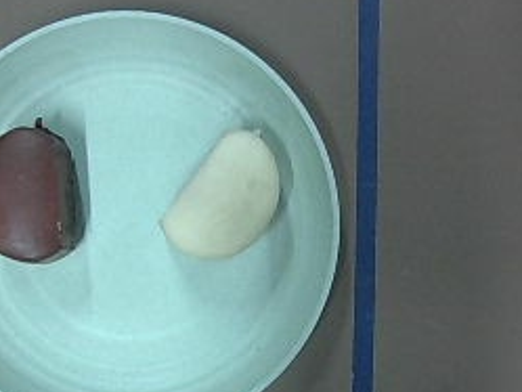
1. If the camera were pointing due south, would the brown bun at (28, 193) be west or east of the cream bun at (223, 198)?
east
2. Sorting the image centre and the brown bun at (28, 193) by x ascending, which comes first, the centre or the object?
the object
